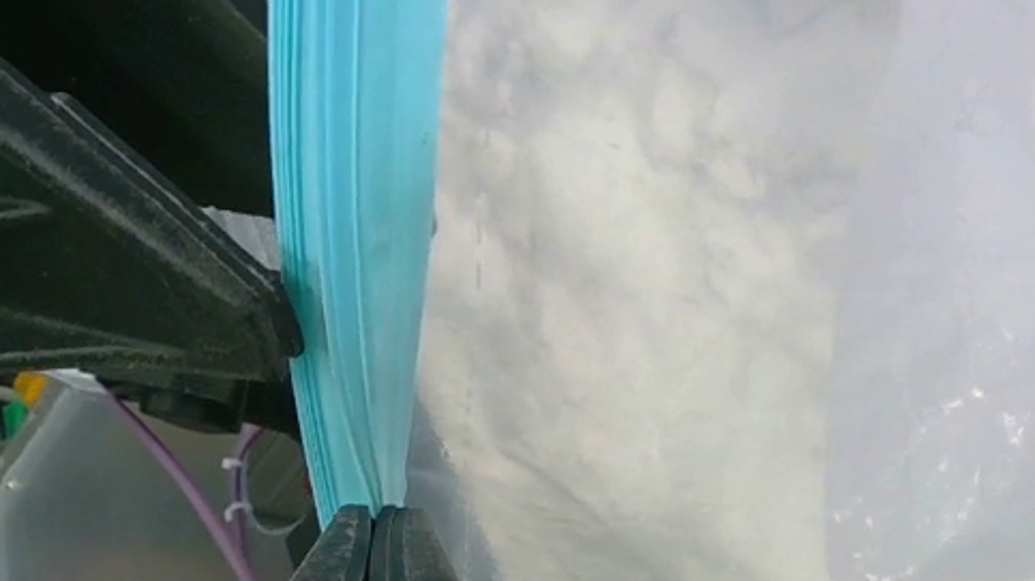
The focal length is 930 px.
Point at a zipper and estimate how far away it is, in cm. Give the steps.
Position in the image: (361, 211)
Endpoints: (274, 205), (433, 207)
Size in the image = sqrt((433 - 274)^2 + (207 - 205)^2) = 159 px
True size: about 2.2 cm
Distance = focal length * true size / size in the image = 930 * 2.2 / 159 = 12.9 cm
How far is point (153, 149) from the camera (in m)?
0.164
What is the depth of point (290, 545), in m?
0.549
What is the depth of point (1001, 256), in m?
0.302
